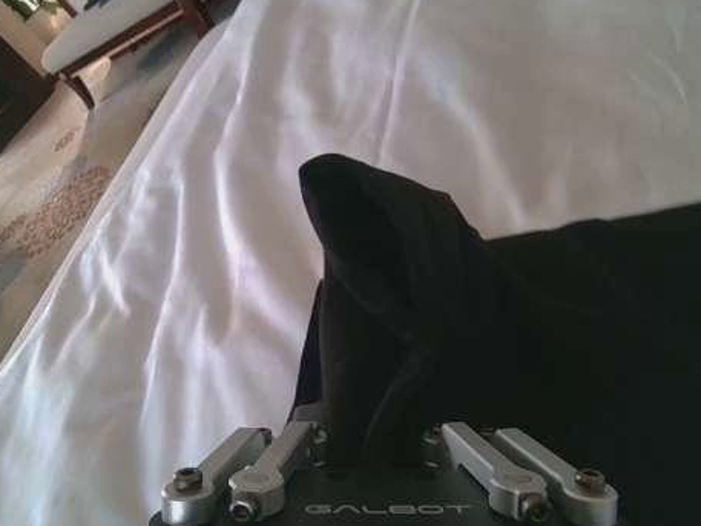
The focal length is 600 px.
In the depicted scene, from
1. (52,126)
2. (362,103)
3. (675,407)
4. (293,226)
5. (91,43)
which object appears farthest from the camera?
(52,126)

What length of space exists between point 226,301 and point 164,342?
0.052 metres

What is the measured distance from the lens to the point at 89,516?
12.72 inches

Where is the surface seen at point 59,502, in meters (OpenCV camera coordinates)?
(-0.170, 0.140, 0.341)

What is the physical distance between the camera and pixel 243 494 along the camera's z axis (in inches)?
4.56

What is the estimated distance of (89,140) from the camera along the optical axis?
128.75 inches

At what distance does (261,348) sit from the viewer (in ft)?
1.143

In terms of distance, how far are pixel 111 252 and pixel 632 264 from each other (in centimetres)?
43.6

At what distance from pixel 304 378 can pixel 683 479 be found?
168 millimetres

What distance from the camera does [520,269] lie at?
27.7 centimetres

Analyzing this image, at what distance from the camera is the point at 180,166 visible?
568 millimetres

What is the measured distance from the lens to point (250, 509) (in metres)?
0.113

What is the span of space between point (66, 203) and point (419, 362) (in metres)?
2.926

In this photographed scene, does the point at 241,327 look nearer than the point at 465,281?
No

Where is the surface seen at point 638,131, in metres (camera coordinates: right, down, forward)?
(0.148, -0.068, 0.313)

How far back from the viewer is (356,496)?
0.420 ft

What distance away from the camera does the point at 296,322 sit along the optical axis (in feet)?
1.139

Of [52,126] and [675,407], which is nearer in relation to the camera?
[675,407]

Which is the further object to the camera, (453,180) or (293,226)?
(293,226)

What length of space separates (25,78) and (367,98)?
493.4 centimetres

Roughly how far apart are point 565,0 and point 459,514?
394mm

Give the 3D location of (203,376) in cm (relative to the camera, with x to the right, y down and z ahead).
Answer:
(-8.9, 6.9, 36.1)

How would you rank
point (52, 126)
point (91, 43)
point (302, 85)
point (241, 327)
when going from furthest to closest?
point (52, 126)
point (91, 43)
point (302, 85)
point (241, 327)
